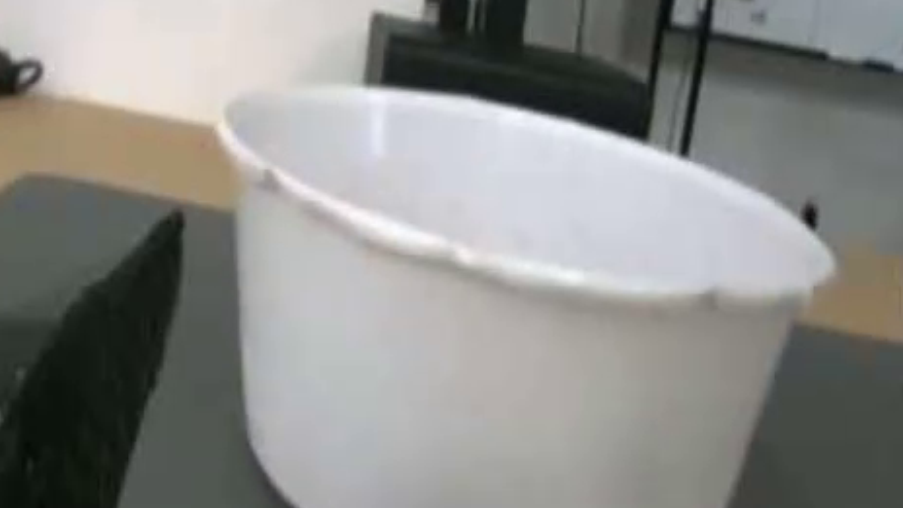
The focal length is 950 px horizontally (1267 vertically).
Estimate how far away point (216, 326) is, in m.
0.44
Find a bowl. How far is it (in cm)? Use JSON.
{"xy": [512, 316], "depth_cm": 26.3}
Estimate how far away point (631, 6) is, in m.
2.94
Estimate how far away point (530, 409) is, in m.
0.27
